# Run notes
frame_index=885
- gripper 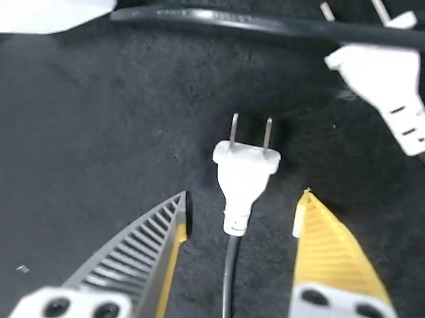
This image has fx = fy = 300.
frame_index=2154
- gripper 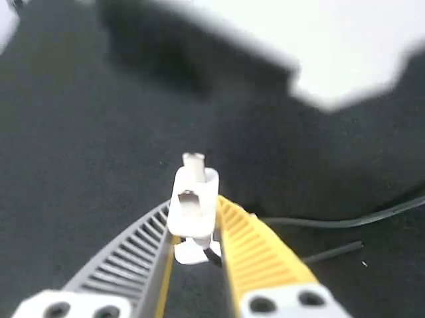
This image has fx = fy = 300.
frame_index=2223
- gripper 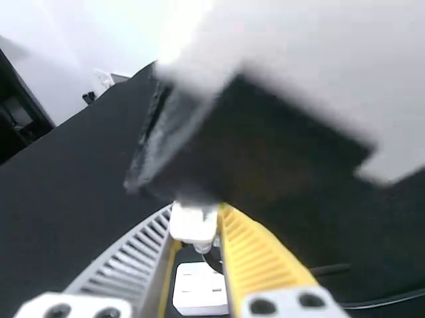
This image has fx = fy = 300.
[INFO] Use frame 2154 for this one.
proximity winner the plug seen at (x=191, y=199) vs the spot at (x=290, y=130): the plug seen at (x=191, y=199)
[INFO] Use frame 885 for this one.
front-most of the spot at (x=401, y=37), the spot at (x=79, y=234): the spot at (x=401, y=37)
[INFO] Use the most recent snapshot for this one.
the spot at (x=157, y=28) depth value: 106.1 cm
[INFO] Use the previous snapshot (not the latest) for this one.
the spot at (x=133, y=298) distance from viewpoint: 7.3 cm
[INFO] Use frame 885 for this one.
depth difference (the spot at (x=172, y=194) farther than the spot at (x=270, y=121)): 2.7 cm
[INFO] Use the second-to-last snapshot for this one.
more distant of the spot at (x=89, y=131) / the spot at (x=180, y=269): the spot at (x=89, y=131)
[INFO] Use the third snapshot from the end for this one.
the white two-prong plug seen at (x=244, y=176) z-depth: 10.6 cm
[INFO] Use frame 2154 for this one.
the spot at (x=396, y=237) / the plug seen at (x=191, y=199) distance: 14.2 cm
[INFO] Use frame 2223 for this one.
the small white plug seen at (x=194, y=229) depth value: 10.6 cm
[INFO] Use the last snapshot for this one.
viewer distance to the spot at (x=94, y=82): 153.8 cm
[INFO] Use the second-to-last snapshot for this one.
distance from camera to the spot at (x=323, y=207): 19.6 cm
